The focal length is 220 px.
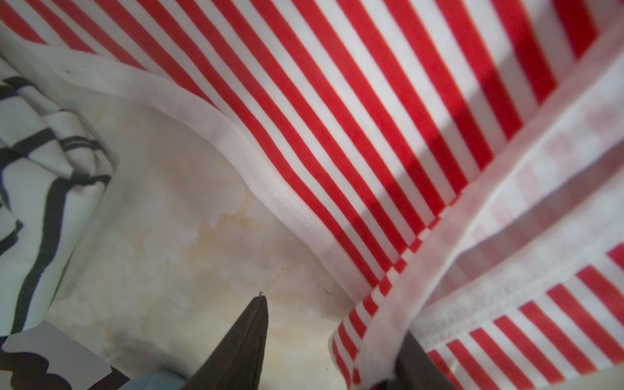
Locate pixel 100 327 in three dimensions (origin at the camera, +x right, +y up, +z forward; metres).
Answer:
(-0.181, -0.109, 0.185)

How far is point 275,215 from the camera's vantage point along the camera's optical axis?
0.314ft

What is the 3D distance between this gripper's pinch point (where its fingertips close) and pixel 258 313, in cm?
2.4

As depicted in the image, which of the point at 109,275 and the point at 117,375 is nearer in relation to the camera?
the point at 109,275

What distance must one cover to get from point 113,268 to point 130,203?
2.45 inches

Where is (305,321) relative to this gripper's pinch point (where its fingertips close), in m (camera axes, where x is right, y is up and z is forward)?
(-0.004, -0.018, 0.027)

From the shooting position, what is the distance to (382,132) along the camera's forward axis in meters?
0.073

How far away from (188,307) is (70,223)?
78mm

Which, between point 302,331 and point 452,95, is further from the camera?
point 302,331

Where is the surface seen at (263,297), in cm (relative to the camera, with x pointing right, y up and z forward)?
(-2.1, -4.3, 9.1)

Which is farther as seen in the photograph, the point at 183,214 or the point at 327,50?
the point at 183,214

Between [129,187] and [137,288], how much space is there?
77mm

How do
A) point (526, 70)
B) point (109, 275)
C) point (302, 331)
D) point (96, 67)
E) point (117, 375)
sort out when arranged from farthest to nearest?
point (117, 375) > point (109, 275) > point (302, 331) > point (96, 67) > point (526, 70)

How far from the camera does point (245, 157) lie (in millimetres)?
87

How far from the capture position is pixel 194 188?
0.100 meters

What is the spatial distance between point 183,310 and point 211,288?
37 millimetres

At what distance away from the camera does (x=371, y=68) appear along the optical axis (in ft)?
0.216

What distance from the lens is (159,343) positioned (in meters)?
0.171

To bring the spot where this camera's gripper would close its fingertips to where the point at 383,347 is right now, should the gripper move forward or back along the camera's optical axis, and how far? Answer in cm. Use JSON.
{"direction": "back", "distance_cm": 2.5}

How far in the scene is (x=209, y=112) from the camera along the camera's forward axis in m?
0.083

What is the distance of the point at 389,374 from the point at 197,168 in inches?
3.96

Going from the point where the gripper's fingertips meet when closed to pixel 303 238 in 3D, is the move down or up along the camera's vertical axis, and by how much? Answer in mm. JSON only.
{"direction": "up", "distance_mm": 30}

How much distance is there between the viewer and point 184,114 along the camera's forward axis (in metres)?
0.086

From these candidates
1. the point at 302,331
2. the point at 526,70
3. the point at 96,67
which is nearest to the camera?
the point at 526,70

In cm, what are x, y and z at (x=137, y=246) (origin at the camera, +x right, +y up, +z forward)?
(-10.3, -3.1, 12.7)

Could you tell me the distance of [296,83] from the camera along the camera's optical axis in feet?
0.236

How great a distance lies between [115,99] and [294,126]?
0.255 ft
